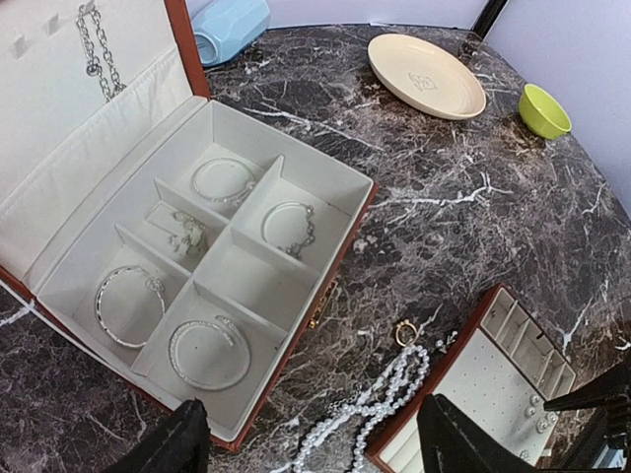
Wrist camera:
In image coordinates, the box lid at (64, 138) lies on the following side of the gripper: left.
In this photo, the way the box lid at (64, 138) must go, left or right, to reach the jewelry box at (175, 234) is right.
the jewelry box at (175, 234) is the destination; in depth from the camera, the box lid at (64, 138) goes farther
